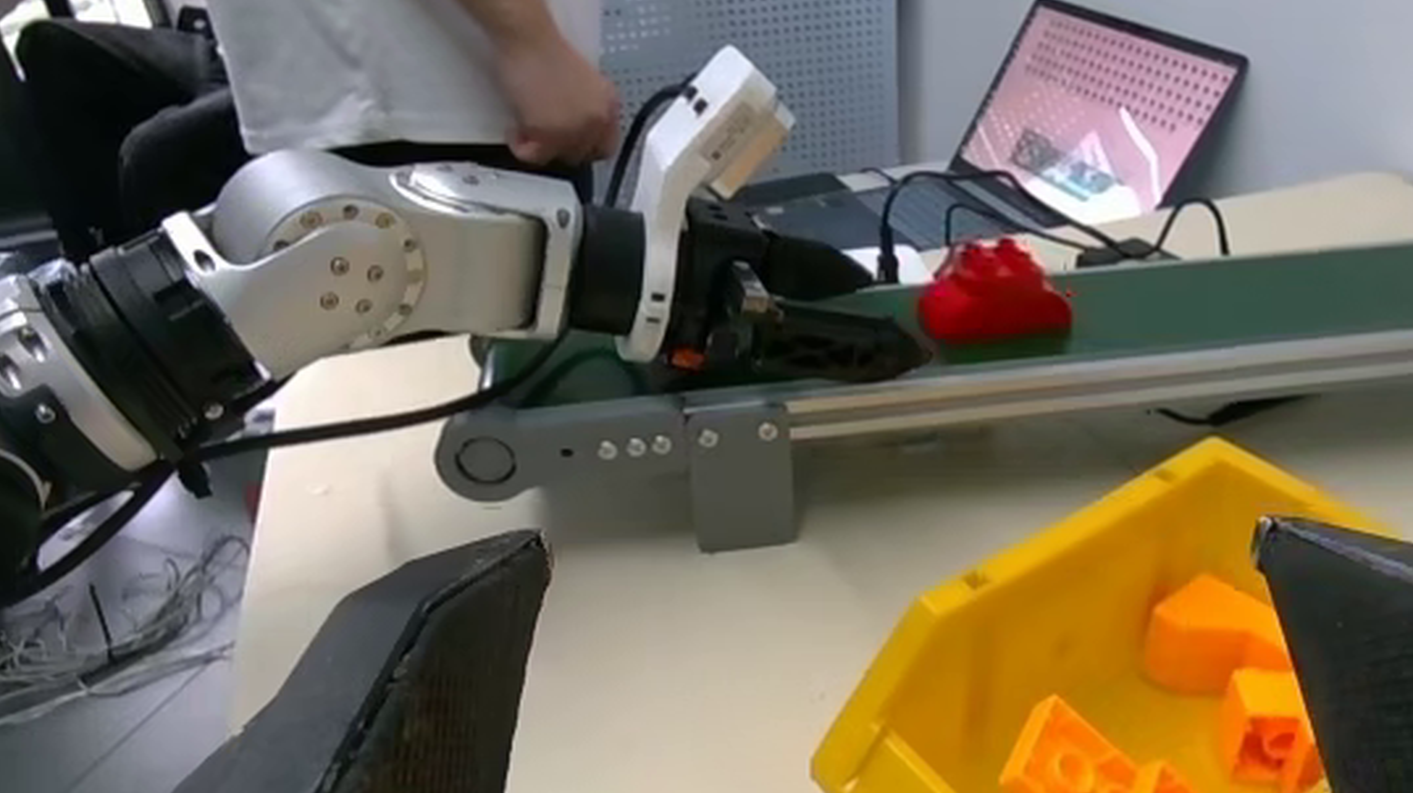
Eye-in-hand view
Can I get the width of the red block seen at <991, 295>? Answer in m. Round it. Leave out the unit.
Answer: 0.06
